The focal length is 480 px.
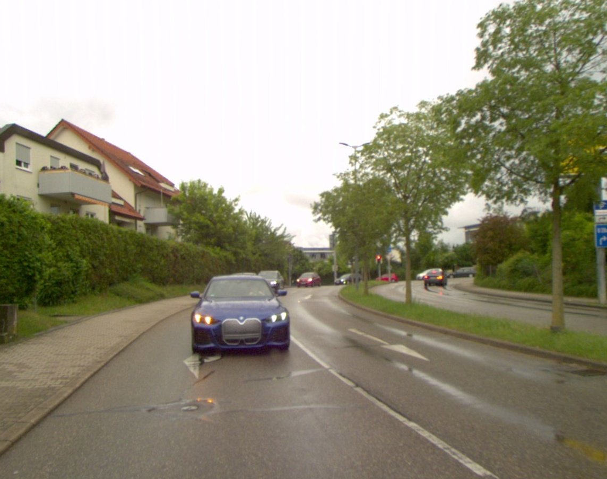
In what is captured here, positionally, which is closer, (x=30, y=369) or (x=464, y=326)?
(x=30, y=369)

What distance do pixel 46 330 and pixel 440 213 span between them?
1150 cm

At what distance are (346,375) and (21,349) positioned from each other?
257 inches

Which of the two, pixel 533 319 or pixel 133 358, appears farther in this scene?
pixel 533 319

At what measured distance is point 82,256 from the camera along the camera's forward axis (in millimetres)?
18275

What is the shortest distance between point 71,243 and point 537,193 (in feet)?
50.3

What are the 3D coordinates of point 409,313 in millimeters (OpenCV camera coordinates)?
(3452, 2459, 15751)

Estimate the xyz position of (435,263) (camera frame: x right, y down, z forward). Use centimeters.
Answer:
(2091, 401, 7765)

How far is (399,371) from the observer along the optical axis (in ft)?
27.2

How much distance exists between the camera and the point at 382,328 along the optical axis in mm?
14402

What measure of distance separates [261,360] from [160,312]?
433 inches

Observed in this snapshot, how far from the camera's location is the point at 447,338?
1147 cm

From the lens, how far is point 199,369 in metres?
8.22

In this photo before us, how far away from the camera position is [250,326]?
8.33 metres

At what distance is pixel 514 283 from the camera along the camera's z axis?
3081 centimetres

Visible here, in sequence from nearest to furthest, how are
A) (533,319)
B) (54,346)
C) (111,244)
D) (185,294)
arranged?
(54,346) < (533,319) < (111,244) < (185,294)

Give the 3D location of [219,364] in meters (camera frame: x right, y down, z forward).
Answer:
(-1.51, 2.24, 8.42)

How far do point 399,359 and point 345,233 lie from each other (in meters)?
13.3

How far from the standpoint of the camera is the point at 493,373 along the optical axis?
8025 millimetres

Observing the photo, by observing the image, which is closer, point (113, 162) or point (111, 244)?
point (111, 244)

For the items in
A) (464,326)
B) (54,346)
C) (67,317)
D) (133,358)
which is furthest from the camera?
(67,317)

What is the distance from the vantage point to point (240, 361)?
28.2 feet

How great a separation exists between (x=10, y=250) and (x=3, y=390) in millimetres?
6262
